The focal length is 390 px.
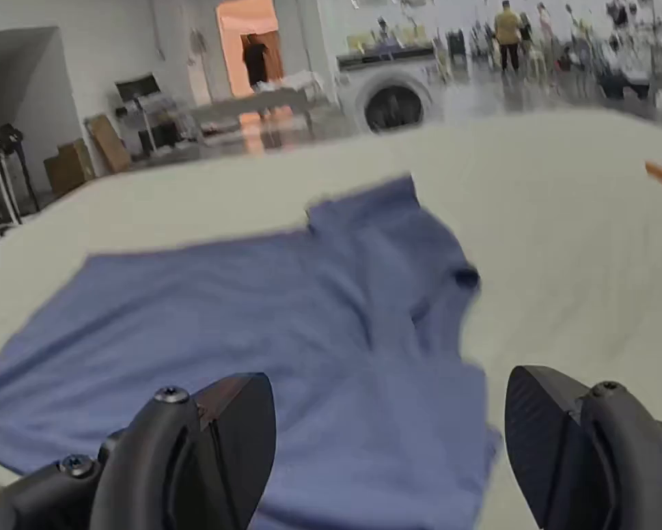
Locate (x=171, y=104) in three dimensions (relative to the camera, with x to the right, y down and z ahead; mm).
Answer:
(-2873, -2640, 6057)

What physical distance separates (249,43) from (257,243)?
7.272 metres

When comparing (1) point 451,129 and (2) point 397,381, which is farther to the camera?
(1) point 451,129

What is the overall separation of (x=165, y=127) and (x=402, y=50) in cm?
527.3

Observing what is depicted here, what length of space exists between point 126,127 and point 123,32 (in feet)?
5.583

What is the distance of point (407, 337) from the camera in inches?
13.84

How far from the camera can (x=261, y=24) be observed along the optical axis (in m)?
6.226

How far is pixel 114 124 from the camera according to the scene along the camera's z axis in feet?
17.902

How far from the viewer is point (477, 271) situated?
1.300 ft

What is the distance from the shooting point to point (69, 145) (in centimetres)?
472.6

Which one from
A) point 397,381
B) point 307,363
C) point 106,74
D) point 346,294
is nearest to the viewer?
point 397,381

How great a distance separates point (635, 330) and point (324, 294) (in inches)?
12.99

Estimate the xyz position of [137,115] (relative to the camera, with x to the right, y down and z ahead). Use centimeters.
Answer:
(-326.5, -228.4, 562.3)

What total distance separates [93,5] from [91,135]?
2167 millimetres

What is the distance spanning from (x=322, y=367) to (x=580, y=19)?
939.4cm

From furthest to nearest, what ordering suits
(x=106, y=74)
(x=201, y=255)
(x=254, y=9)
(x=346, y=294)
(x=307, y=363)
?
(x=254, y=9)
(x=106, y=74)
(x=201, y=255)
(x=346, y=294)
(x=307, y=363)

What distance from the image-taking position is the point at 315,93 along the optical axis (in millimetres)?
2116

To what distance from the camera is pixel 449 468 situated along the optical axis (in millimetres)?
228

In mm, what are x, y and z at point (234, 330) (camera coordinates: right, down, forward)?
(-108, 74, 430)

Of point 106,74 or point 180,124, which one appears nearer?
point 106,74

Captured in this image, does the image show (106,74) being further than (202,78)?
No

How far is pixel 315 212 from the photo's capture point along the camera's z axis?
601mm

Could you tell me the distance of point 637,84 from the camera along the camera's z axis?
3308 mm
